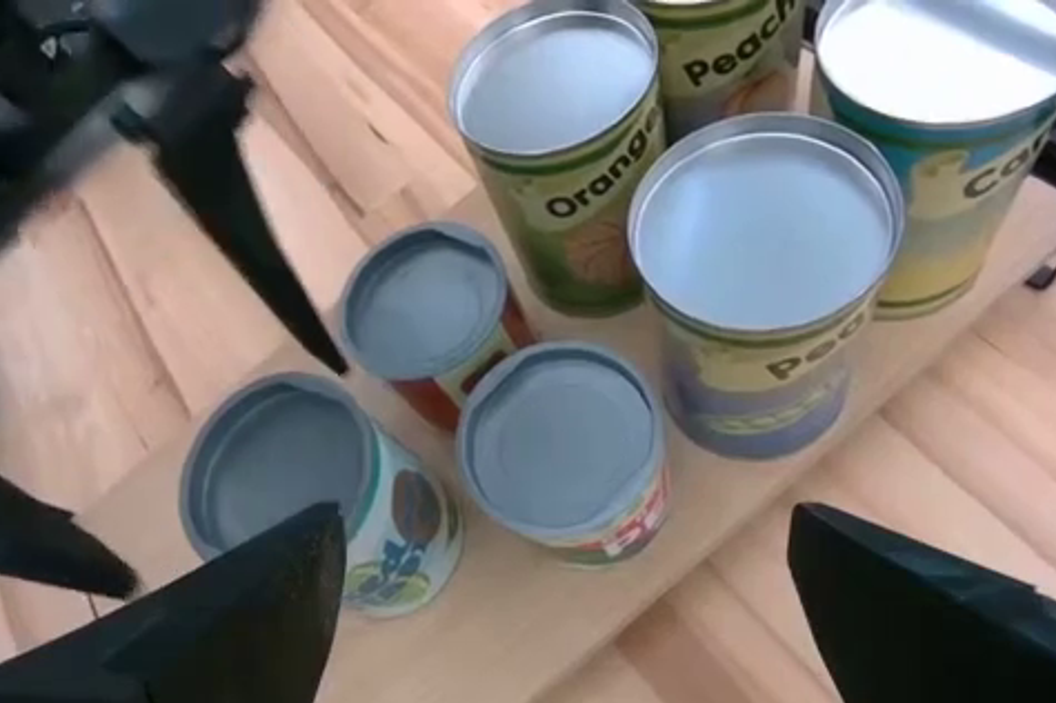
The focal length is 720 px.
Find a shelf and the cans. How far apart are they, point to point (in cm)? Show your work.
Shelf: at (539, 646), depth ~ 25.5 cm
Cans: at (763, 265), depth ~ 18.5 cm
Gap across the image ~ 13.3 cm
Depth gap = 25.5 - 18.5 = 7.0 cm
Straight-line distance = sqrt(gap across the image**2 + depth gap**2) = sqrt(13.3**2 + 7.0**2) = 15.0 cm
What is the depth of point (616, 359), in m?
0.23
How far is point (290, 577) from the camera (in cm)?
8.4
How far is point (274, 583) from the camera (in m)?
0.08
